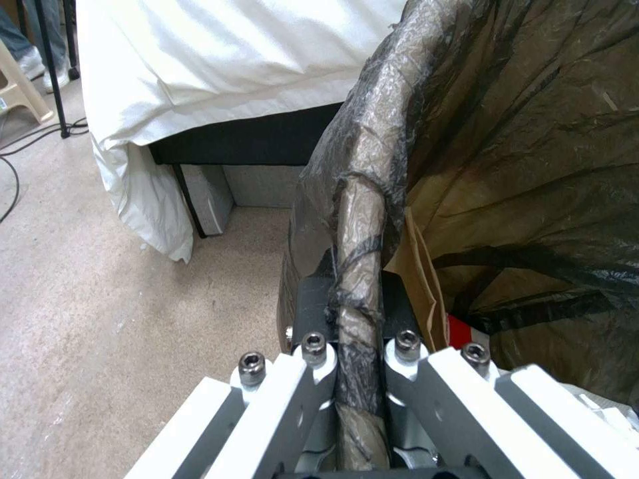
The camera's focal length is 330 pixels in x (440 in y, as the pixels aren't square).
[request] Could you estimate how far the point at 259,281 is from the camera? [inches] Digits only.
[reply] 29.0
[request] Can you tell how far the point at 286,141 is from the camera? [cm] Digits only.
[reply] 60.4
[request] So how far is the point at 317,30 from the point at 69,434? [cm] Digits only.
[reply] 67.5
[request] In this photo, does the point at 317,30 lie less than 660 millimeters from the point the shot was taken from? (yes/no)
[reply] Yes
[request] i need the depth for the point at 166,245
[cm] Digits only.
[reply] 74.0
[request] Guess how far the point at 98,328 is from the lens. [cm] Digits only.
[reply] 72.3
